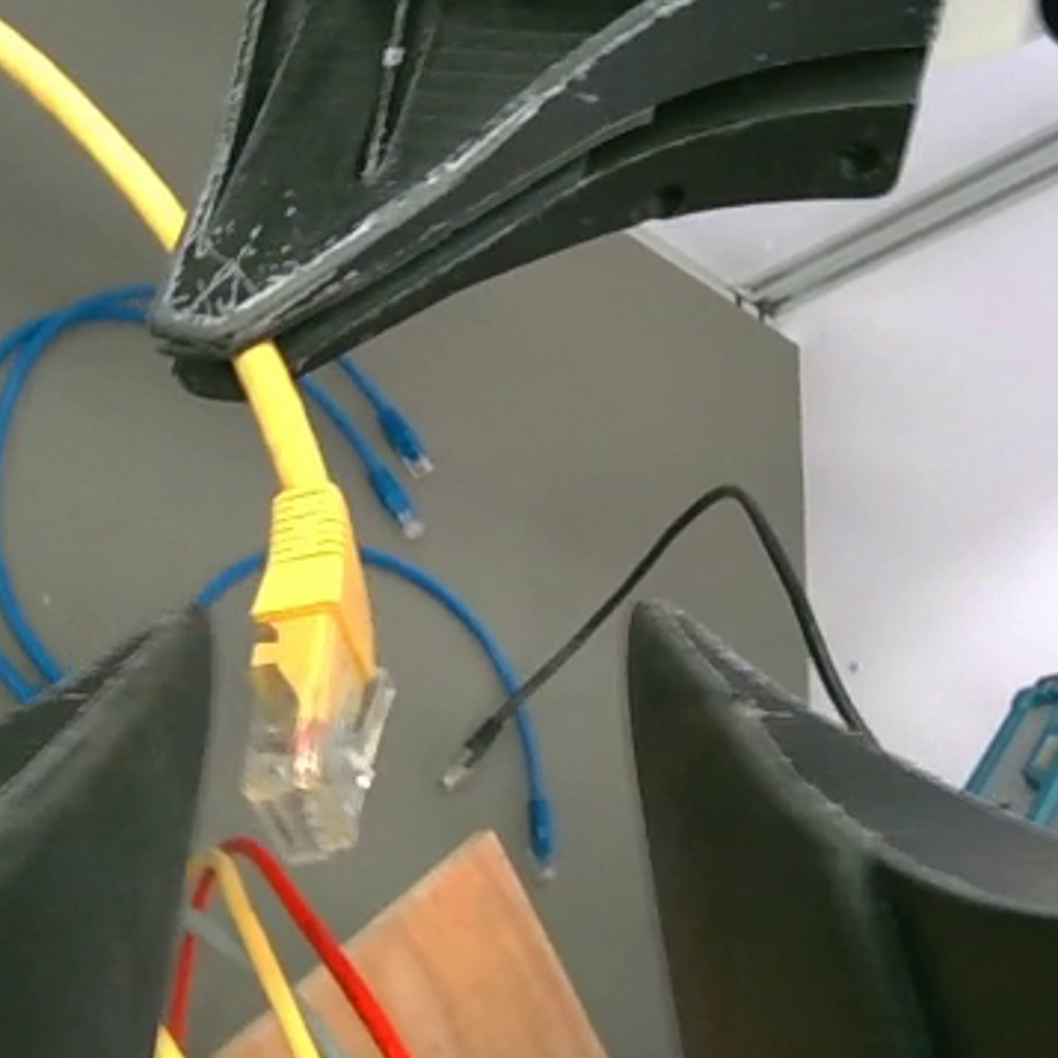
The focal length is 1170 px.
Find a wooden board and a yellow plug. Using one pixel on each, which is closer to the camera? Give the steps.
Wooden board: at (457, 958), depth ~ 58.5 cm
Yellow plug: at (324, 697), depth ~ 11.1 cm
Compare the depths: 11.1 < 58.5
Closer to the camera: yellow plug
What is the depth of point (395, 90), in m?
0.169
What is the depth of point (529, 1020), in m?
0.598
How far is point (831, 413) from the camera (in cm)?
93.4
